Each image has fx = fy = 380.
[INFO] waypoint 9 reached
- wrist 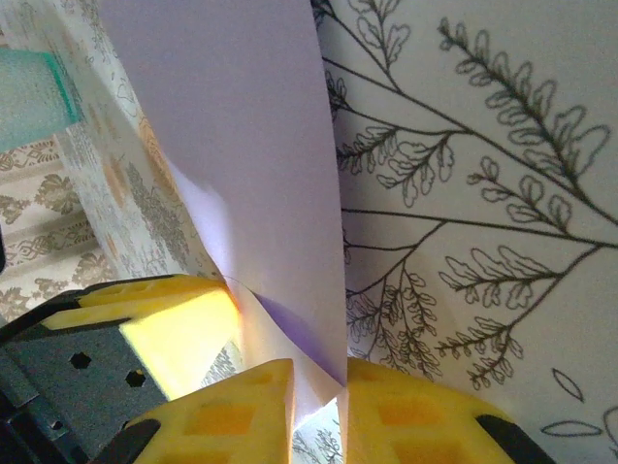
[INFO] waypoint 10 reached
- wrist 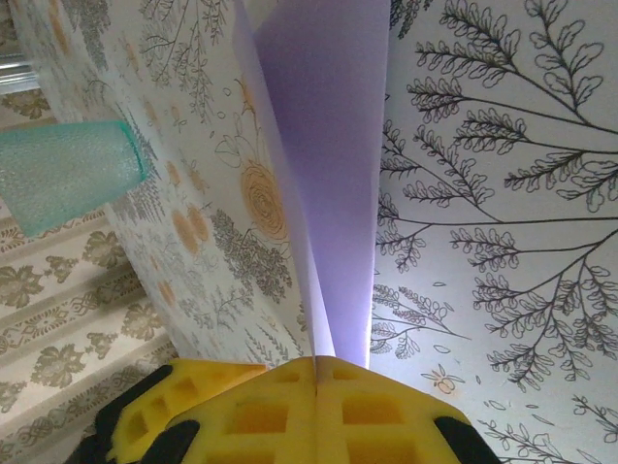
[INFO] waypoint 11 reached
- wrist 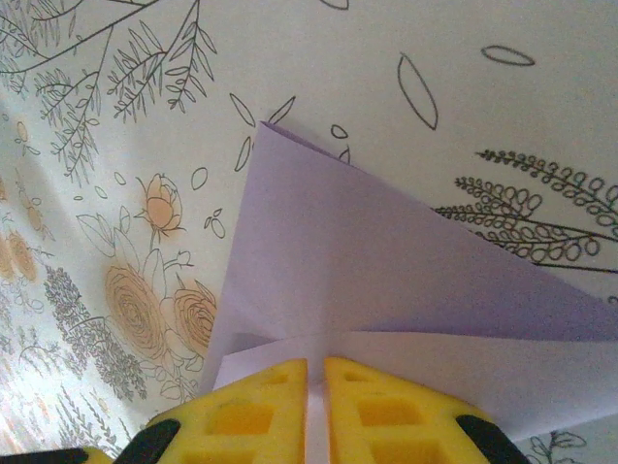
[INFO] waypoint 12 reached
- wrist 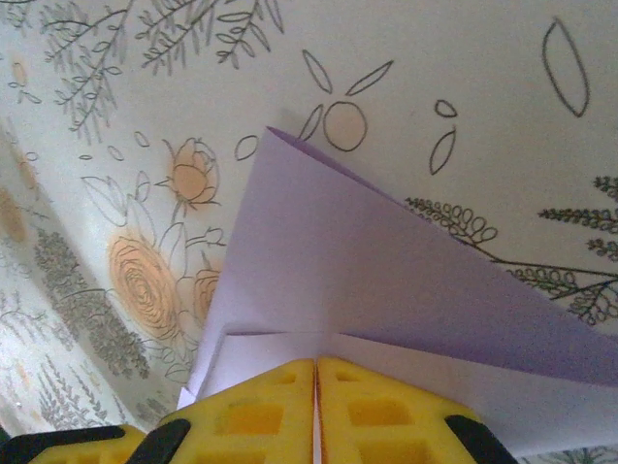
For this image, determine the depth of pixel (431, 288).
70 mm.
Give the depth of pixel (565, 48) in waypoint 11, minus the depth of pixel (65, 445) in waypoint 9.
-80 mm.
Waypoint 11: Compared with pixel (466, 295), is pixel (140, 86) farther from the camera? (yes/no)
Yes.
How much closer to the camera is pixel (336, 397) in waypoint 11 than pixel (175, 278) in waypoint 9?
97 mm.
